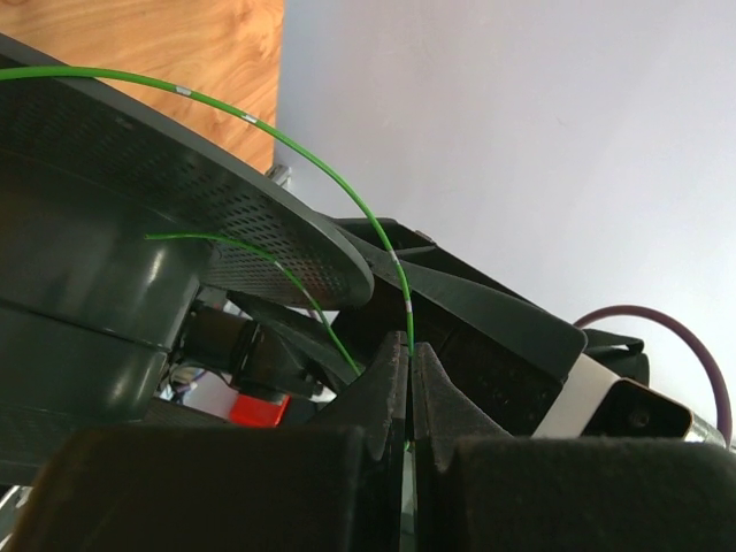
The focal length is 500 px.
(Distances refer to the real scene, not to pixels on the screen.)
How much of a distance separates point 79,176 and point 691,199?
2.361ft

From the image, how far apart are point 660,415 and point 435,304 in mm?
98

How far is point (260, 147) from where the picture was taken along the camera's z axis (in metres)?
0.612

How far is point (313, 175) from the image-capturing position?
76.0 cm

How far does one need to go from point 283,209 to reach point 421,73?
56.5cm

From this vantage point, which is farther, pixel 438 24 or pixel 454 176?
pixel 454 176

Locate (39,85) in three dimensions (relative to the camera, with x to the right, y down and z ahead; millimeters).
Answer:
(-67, -39, 107)

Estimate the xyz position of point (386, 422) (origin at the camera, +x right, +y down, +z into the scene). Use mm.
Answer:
(3, 24, 80)

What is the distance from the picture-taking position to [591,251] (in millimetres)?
716

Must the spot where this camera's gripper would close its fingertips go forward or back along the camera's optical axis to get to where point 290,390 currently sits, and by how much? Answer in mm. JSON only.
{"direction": "forward", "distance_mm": 341}

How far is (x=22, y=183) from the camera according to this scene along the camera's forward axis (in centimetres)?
13.8

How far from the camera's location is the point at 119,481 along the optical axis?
3.3 cm

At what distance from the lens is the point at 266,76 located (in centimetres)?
56.3

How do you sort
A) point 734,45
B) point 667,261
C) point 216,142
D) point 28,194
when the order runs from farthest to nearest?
point 667,261
point 734,45
point 216,142
point 28,194

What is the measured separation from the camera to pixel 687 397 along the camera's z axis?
0.838m

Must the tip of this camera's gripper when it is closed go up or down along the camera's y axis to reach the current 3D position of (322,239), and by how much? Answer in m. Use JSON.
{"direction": "up", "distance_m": 0.030}

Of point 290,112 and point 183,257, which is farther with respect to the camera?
point 290,112

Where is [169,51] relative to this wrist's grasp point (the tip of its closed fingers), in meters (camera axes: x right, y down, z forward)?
(-0.155, -0.182, 0.222)

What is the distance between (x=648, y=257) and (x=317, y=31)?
55.6 cm

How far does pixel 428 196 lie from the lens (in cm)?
73.1

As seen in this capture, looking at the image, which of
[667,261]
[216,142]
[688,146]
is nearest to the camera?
[216,142]

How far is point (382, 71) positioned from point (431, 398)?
2.044 feet

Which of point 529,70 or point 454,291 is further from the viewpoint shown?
point 529,70

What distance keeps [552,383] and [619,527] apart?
0.169 metres

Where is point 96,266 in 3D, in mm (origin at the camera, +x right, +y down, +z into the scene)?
(-76, -3, 146)

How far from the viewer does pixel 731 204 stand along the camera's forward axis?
2.047ft

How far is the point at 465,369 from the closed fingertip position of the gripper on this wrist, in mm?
54
